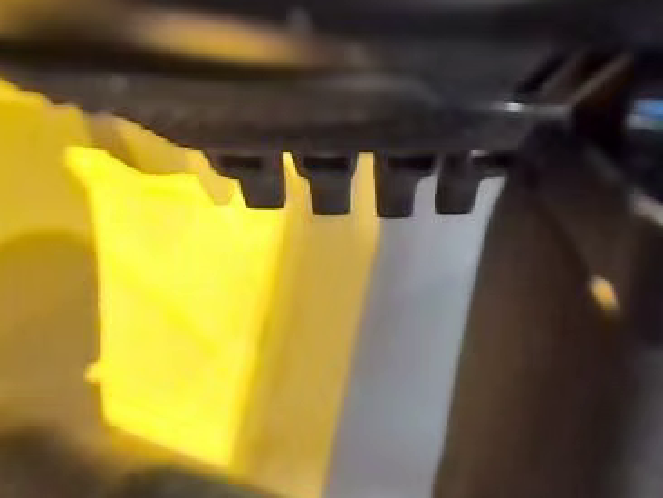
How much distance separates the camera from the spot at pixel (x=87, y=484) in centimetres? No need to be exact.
12 centimetres

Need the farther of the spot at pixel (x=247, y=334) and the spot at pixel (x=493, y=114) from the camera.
The spot at pixel (x=247, y=334)

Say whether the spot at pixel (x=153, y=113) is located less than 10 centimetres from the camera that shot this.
Yep

